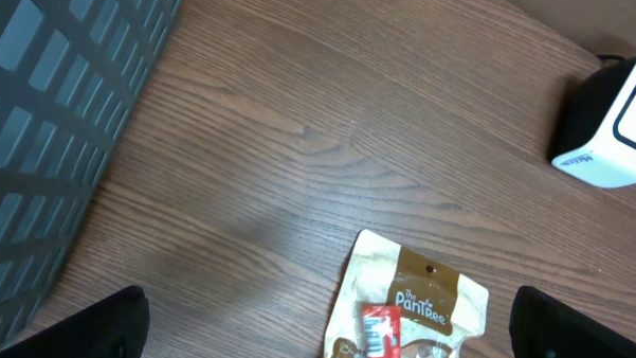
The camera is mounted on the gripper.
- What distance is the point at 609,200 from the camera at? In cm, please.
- approximately 40.4 centimetres
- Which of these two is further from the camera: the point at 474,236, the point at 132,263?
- the point at 474,236
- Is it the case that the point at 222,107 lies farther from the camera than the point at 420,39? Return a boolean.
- false
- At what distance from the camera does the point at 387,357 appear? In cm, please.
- approximately 29.3 centimetres
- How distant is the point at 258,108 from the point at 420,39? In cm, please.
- approximately 19.5 centimetres
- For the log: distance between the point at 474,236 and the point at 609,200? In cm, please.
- approximately 19.2 centimetres
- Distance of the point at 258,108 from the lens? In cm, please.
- approximately 33.2 centimetres
